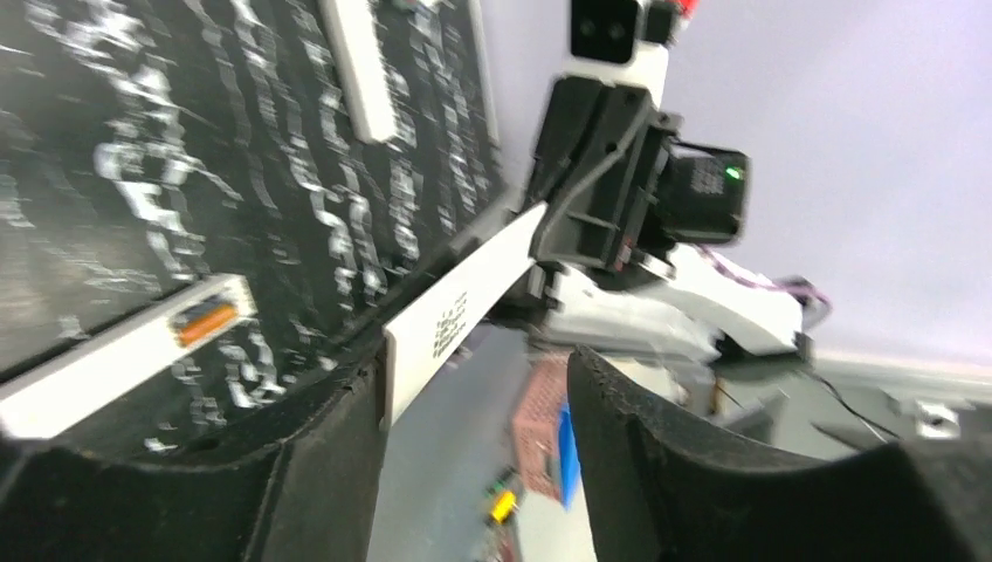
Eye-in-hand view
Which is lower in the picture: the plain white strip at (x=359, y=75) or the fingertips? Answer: In the picture, the fingertips appear lower than the plain white strip at (x=359, y=75).
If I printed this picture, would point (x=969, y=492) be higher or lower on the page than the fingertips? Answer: In the picture, point (x=969, y=492) appears lower than the fingertips.
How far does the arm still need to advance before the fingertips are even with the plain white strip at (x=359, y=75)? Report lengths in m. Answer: Around 0.353 m forward.
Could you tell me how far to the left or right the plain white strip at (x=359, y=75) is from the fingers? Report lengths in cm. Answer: About 11.2 cm to the left, I think.
